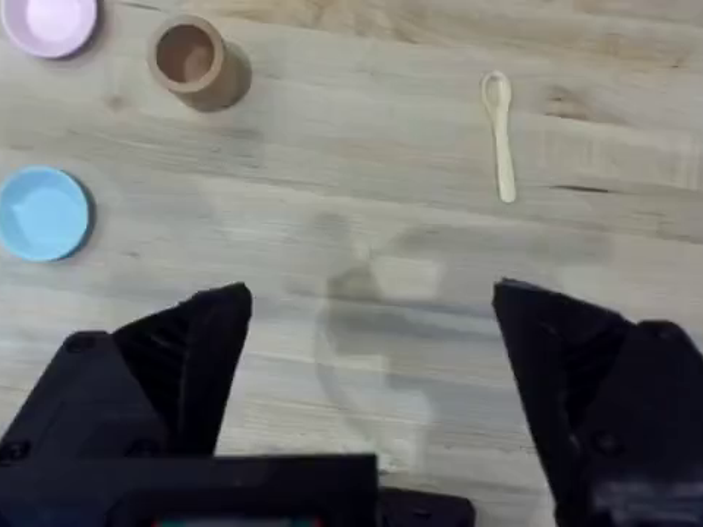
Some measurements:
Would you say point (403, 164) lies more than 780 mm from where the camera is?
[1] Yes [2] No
2
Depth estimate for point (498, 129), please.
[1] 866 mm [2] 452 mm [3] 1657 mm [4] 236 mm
2
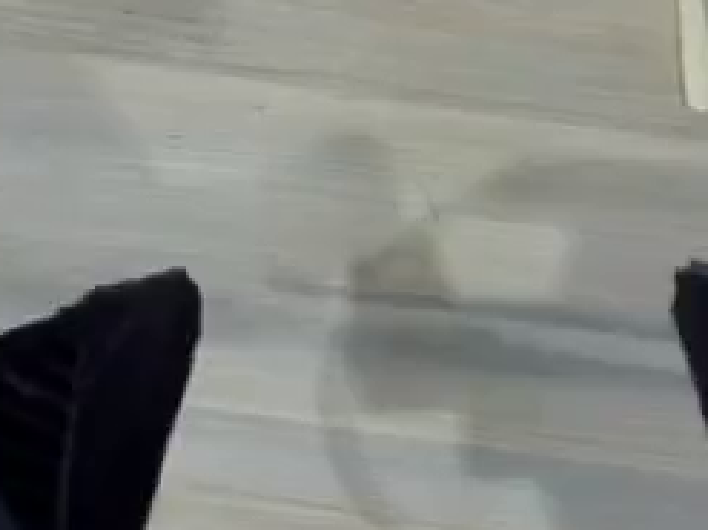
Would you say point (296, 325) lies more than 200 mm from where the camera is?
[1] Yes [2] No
1
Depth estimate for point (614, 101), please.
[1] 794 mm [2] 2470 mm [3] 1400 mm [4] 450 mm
4
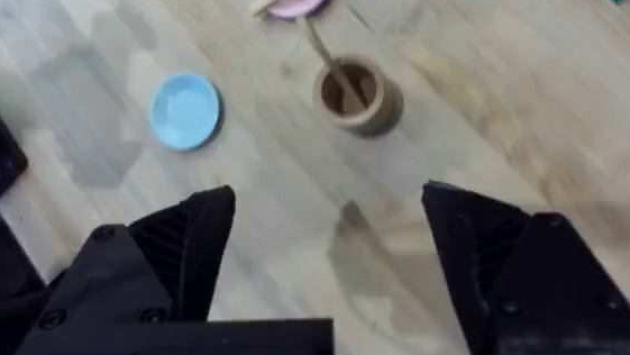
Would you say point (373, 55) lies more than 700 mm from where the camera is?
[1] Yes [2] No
2
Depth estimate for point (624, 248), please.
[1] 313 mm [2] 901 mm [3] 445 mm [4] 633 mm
1
